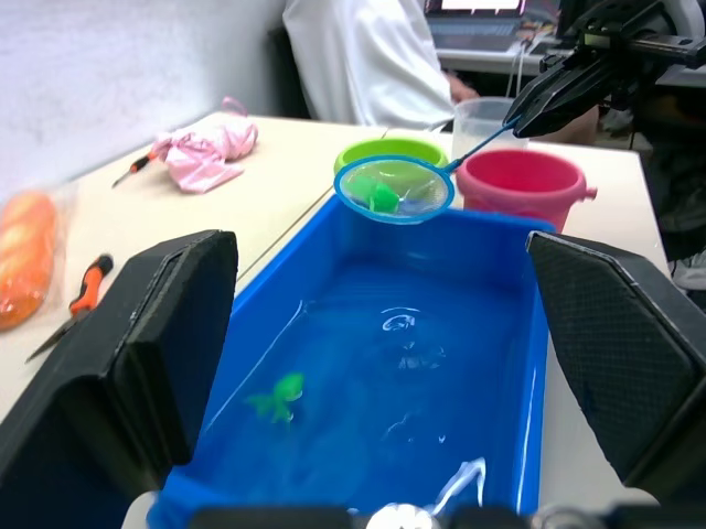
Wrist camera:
### Please estimate how far the point at 611,388 lies from the point at 247,316. Measure in cm.
24cm

### How far back from the lens is the point at 247,316? Measure in cm.
Depth: 28cm.

### Pick the farther one: the point at 643,217 or the point at 611,388.
The point at 643,217 sits farther back.

